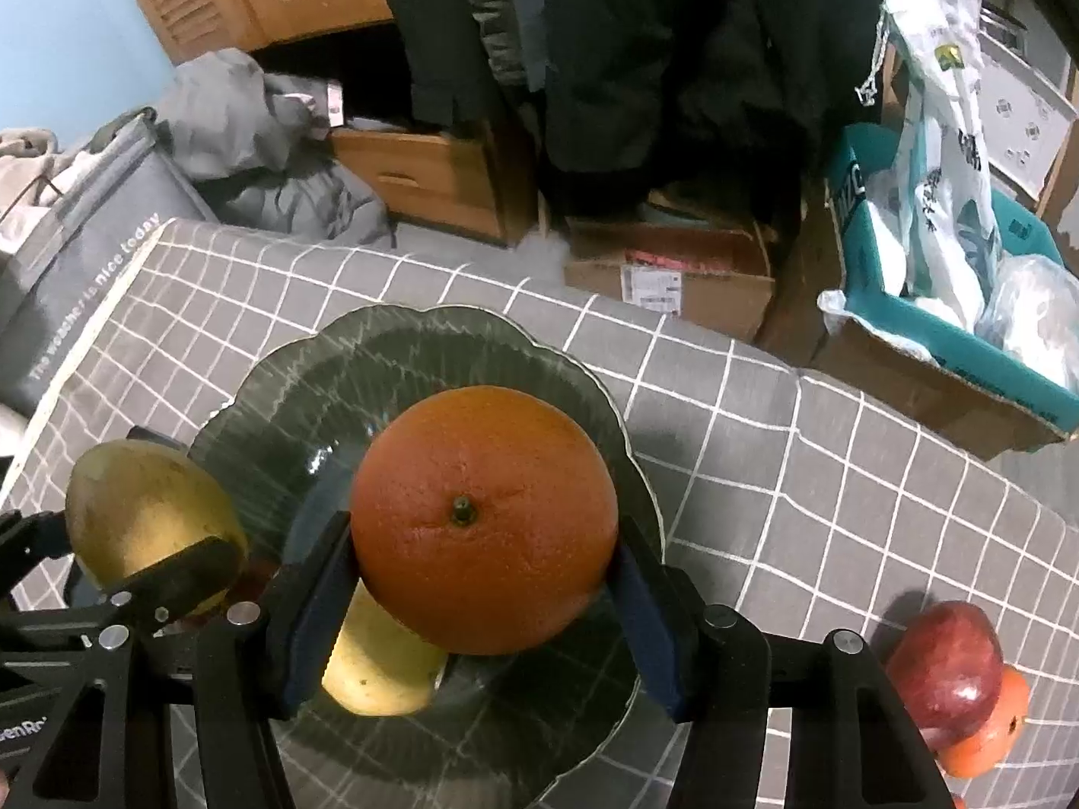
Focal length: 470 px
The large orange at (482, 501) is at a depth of 4 in.
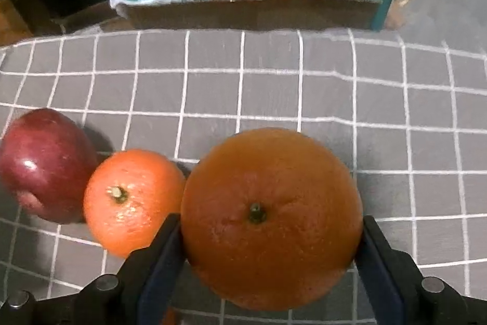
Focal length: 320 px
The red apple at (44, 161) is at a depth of 6 in.
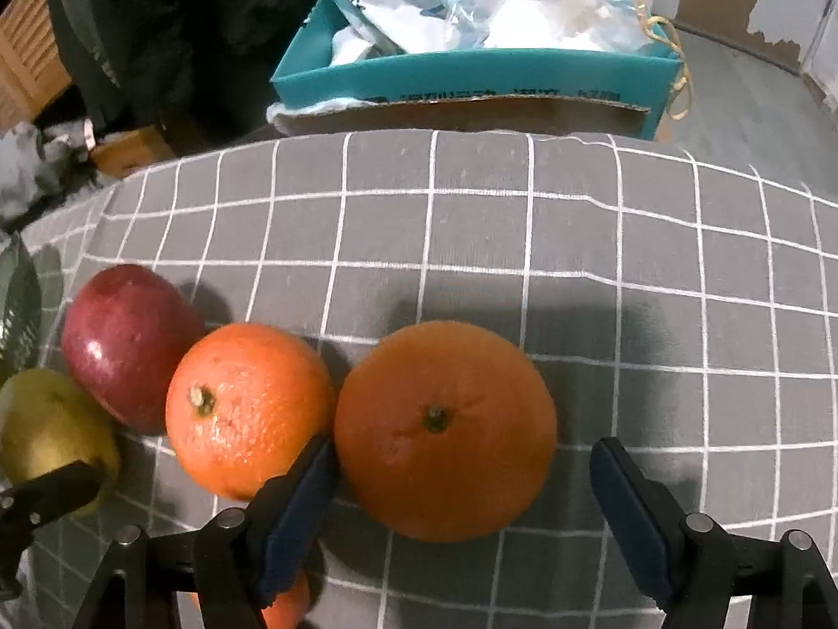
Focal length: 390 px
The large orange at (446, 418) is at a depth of 4 in.
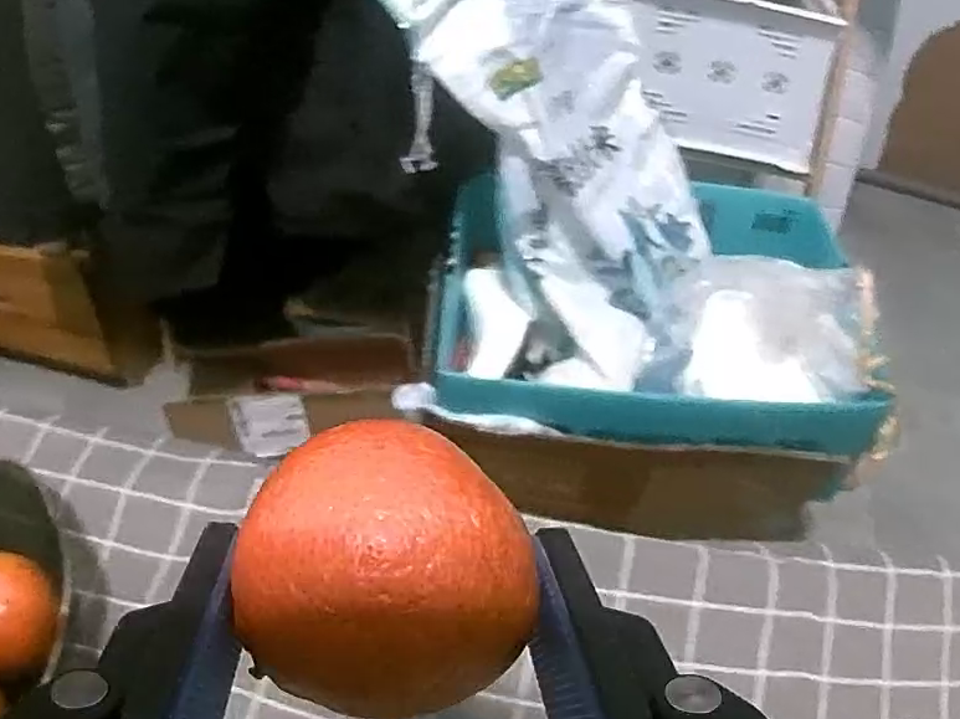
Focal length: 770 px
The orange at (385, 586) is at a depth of 4 in.
